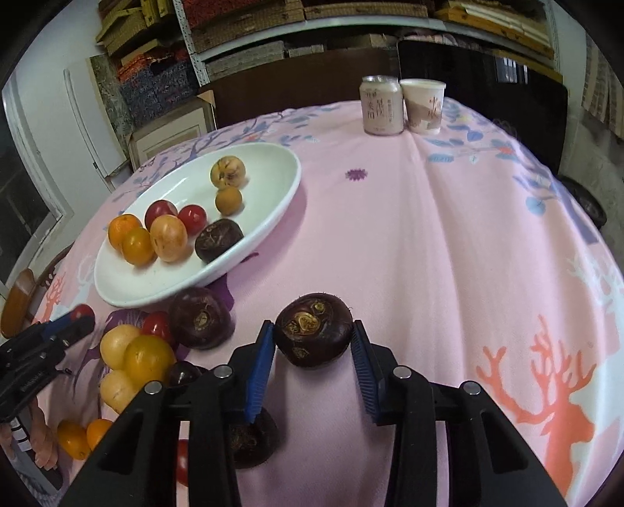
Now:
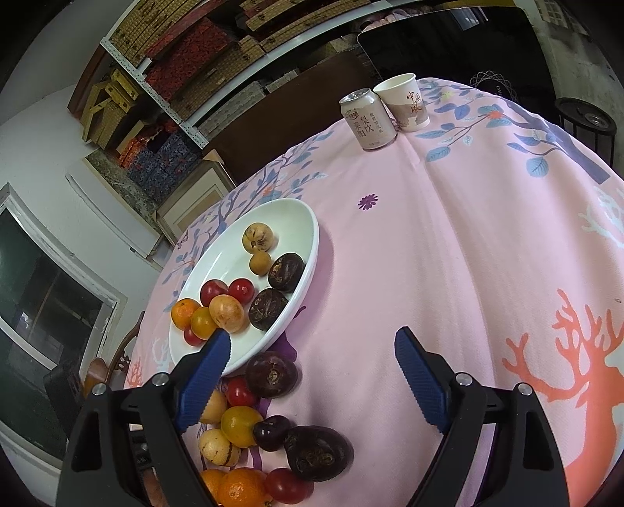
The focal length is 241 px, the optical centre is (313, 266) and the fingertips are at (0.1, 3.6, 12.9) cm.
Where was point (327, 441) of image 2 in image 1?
[252, 420]
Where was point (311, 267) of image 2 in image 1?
[279, 214]
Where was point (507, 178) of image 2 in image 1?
[506, 202]
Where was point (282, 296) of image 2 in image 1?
[240, 229]
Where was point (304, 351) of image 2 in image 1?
[244, 303]
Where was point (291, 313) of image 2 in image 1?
[241, 254]
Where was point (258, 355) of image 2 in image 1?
[192, 288]
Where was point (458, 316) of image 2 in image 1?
[435, 308]
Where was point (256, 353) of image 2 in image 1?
[188, 287]
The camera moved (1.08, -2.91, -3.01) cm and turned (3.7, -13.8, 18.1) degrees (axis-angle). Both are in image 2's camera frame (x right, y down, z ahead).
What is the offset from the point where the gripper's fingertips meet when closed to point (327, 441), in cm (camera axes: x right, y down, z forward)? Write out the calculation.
Match in image 1: (252, 420)
Lens distortion: too large to triangulate
Estimated depth ≈ 12.4 cm
Right of the camera ≈ 0.9 cm
Down from the camera ≈ 11.1 cm
Offset = (right, down, depth) − fingertips = (0.9, 11.1, 12.4) − (0.1, 3.6, 12.9) = (0.8, 7.5, -0.5) cm
If I closed now, would that point be between the fingertips? no
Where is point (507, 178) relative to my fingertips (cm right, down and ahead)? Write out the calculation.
Match in image 1: (506, 202)
Lens distortion: too large to triangulate
Estimated depth ≈ 15.9 cm
Right of the camera ≈ 18.3 cm
Down from the camera ≈ -8.3 cm
Offset = (right, down, depth) − fingertips = (18.3, -8.3, 15.9) − (0.1, 3.6, 12.9) = (18.2, -11.9, 3.0) cm
If I closed now, would that point be between the fingertips? no
